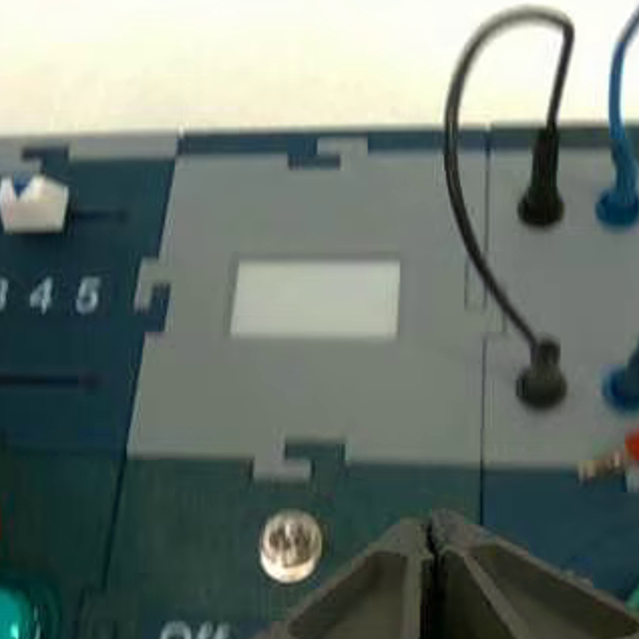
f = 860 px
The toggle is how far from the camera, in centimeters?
The camera is 22cm from the toggle.
